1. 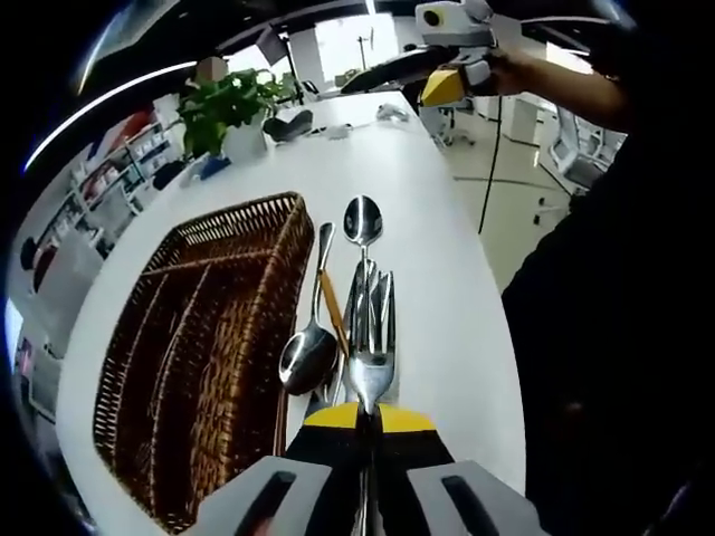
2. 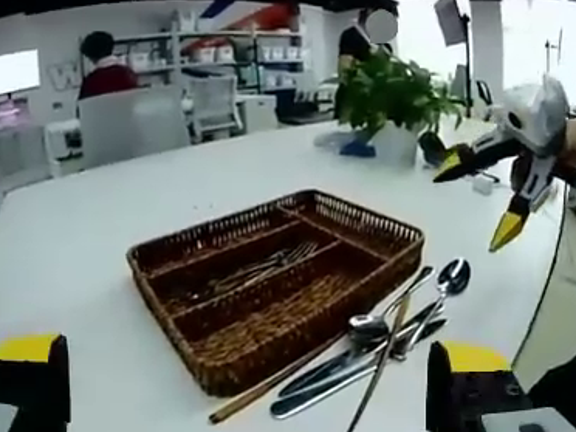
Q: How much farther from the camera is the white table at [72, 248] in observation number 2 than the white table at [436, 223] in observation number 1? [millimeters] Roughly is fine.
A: 257 millimetres
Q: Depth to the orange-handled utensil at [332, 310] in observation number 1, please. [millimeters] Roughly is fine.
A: About 194 millimetres
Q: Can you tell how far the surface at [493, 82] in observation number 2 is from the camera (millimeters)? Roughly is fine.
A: About 3624 millimetres
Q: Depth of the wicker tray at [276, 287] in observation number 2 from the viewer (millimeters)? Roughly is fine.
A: About 390 millimetres
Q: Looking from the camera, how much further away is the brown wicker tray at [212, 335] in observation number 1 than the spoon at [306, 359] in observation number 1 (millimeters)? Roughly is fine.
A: About 39 millimetres
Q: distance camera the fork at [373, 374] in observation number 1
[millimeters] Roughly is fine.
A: About 132 millimetres
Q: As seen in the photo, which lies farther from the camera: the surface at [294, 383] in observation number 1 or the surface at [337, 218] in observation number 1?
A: The surface at [337, 218] in observation number 1
